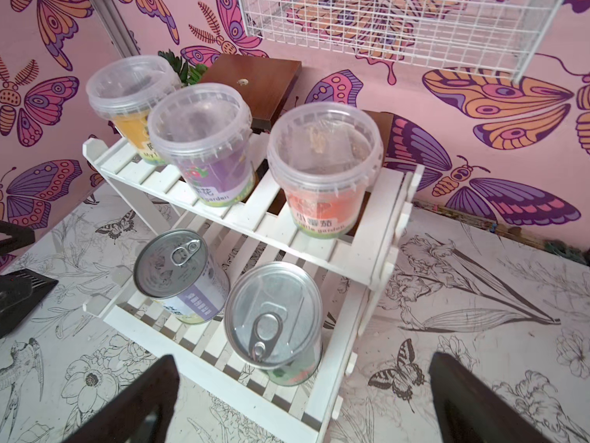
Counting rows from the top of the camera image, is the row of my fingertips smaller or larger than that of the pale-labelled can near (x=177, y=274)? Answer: larger
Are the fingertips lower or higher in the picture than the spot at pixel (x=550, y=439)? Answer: higher
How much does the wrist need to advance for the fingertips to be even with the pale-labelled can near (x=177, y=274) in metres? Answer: approx. 0.150 m
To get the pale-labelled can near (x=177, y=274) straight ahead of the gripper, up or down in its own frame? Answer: down
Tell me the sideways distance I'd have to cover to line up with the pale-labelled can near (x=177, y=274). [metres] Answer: left 0.130 m
